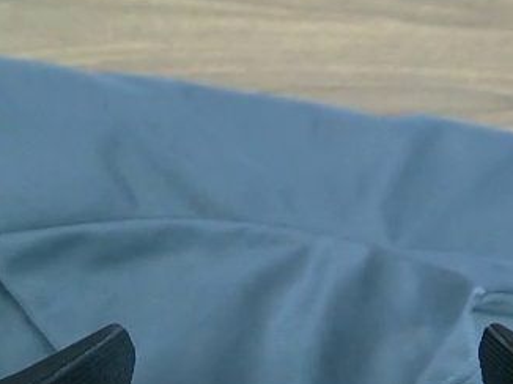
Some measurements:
Tell me if the tool tip is pointed at the cloth near 304,263 with no more than 3.1 cm of miss. Yes or no? -> no
Along the tool's pointing axis, how far past the tip is the cloth near 304,263? Round it. -> 8 cm
